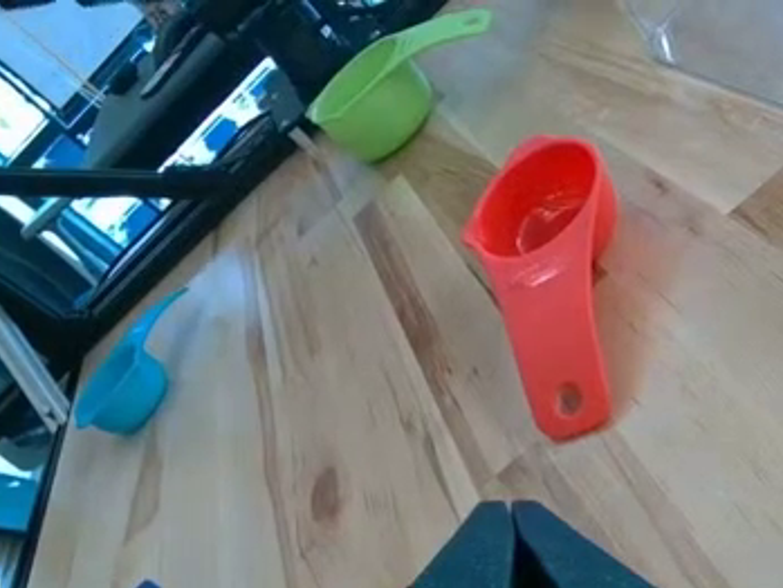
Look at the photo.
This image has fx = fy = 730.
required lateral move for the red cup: Right.
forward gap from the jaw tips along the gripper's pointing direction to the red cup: 18.5 centimetres.
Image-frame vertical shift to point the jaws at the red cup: Up.
